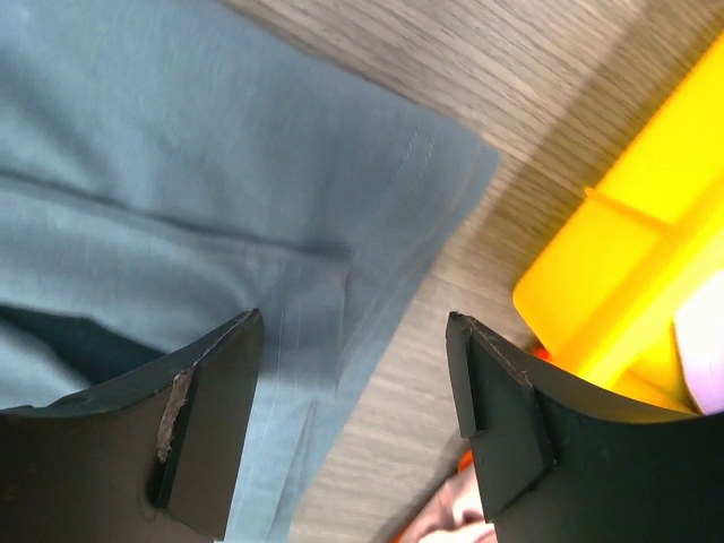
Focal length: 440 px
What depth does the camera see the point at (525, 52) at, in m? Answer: 0.138
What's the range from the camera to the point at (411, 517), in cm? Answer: 23.1
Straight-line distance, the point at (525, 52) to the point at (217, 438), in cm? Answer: 14.2
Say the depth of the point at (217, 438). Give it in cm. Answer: 10.6
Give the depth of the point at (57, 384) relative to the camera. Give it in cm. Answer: 14.3
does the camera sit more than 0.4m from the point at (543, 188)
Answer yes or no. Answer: No
